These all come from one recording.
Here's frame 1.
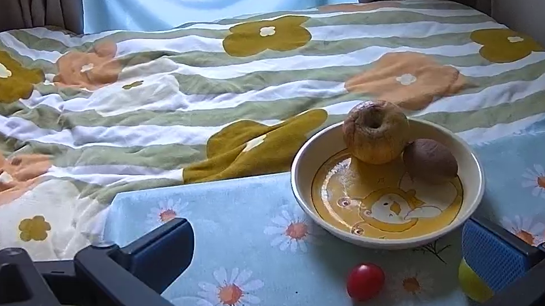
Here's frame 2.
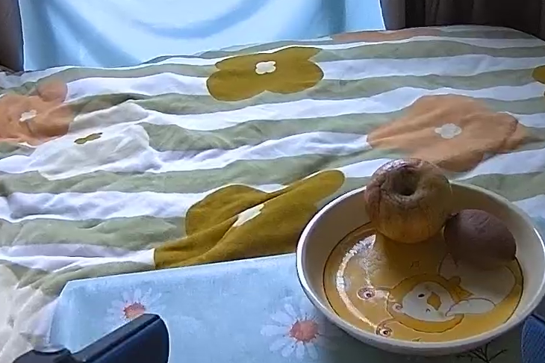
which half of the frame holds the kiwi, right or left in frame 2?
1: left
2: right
2
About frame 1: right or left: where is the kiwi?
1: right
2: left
1
